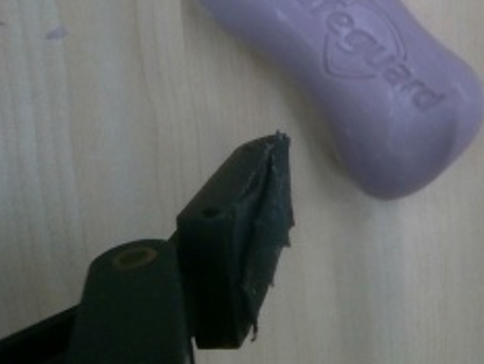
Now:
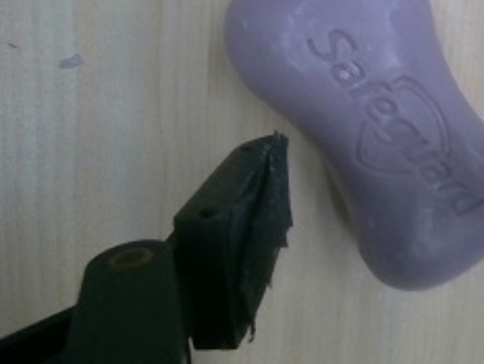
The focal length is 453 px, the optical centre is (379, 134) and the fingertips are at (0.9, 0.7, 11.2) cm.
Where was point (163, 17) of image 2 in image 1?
out of view
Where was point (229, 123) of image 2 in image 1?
[209, 75]
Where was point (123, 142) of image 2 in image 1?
[113, 102]
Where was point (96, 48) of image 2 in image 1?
[78, 19]
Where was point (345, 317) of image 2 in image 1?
[343, 249]
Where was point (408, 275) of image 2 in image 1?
[388, 178]
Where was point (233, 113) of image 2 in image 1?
[212, 65]
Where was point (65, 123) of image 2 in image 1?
[57, 90]
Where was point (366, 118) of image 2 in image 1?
[327, 32]
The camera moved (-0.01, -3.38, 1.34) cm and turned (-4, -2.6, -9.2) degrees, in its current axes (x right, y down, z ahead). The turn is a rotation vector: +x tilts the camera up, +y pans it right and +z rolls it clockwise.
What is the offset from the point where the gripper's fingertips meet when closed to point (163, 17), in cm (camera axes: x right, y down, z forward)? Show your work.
In image 1: out of view, so can't triangulate
Depth by eye: about 12.2 cm
Right of the camera = (x - centre x) * depth / focal length = (163 - 379) * 12.2 / 453 = -5.8 cm
Down from the camera = (y - centre y) * depth / focal length = (17 - 134) * 12.2 / 453 = -3.2 cm
Offset = (right, down, depth) - fingertips = (-5.8, -3.2, 12.2) - (0.9, 0.7, 11.2) = (-6.7, -3.9, 1.0) cm
Is that point where the fingertips would close? no
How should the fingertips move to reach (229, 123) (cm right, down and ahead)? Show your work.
In image 1: (209, 75)
Lens distortion: small
Corrected for the turn = (209, 75) rotated by (4, 2.6, 9.2) degrees = (244, 19)
Parallax in y = 19 - 123 = -104 px
Pixels from centre = 19 - 134 = -115 px
Depth = (focal length * move down - pixels from centre * move ahead) / parallax = (453 * (-3.38) - (-115) * 1.34) / (-104) = (-1531.14 - (-154.1)) / (-104) = -1377.04 / (-104) = 13.2 cm
Right of the camera = (x - centre x) * depth / focal length = (229 - 379) * 13.2 / 453 = -4.4 cm
Down from the camera = (y - centre y) * depth / focal length = (123 - 134) * 13.2 / 453 = -0.3 cm
Offset = (right, down, depth) - fingertips = (-4.4, -0.3, 13.2) - (0.9, 0.7, 11.2) = (-5.3, -1.0, 2.0) cm
Is that point where the fingertips would close? no
